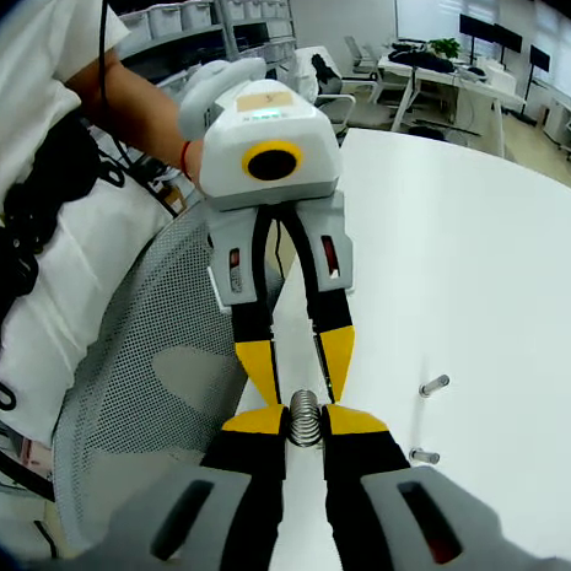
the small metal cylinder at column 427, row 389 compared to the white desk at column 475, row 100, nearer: The small metal cylinder.
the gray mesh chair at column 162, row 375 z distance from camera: 25 cm.
